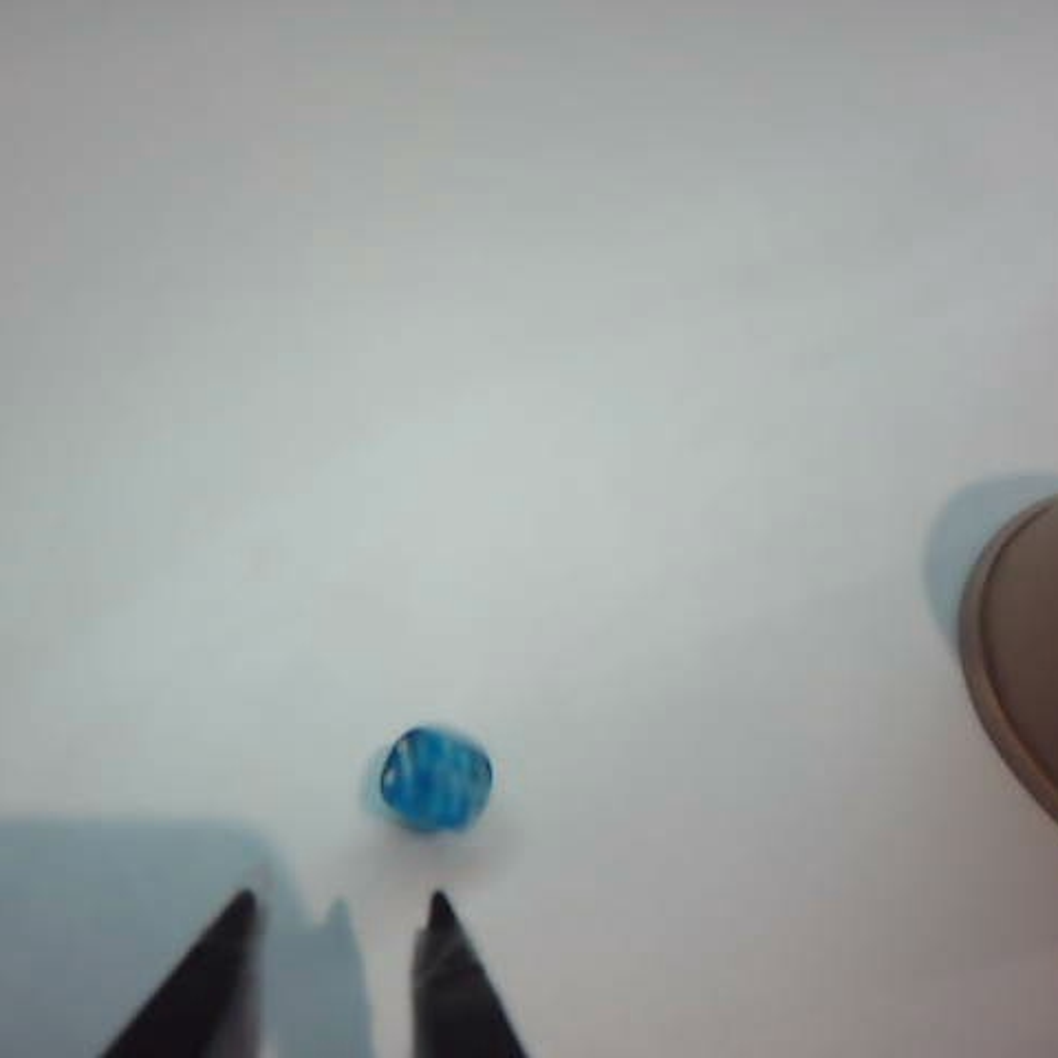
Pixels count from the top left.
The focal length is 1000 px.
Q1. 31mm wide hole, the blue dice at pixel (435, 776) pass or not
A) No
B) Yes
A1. B)

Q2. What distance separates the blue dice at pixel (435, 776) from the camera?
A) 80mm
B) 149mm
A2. B)

